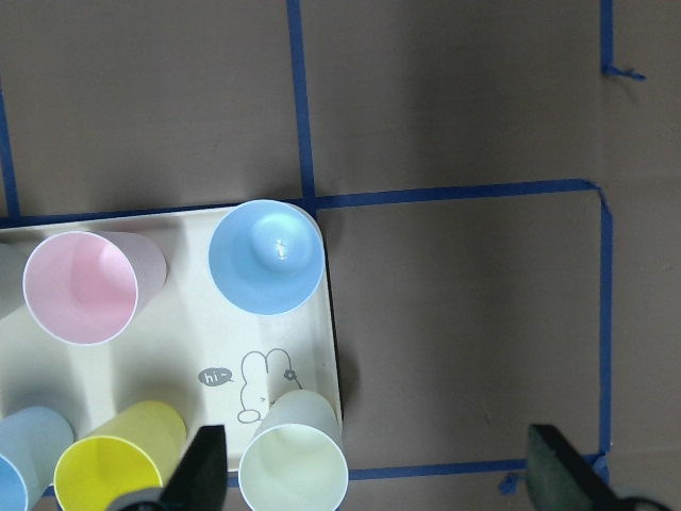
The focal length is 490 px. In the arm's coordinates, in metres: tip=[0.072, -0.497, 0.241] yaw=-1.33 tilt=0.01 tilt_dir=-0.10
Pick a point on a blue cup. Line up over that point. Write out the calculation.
Blue cup: at (266, 252)
Going straight down, the gripper lands at: (359, 295)
Error right in the picture ≈ -0.076 m
Error up in the picture ≈ 0.038 m
Picture right, in the arm's axes = (cos(yaw), sin(yaw)) = (cos(-1.33), sin(-1.33)) = (0.238, -0.971)
Picture up, in the arm's axes = (-sin(yaw), cos(yaw)) = (0.971, 0.238)
Move = error right · picture right + error up · picture up = -0.076 · (0.238, -0.971) + 0.038 · (0.971, 0.238) = (0.019, 0.083) m
Target = tip + move = (0.072, -0.497) + (0.019, 0.083) = (0.091, -0.414) m
Length of the move = √(0.019² + 0.083²) = 0.085 m
Already lined up (within 0.02 m)? 0.085 ≥ 0.02, so no
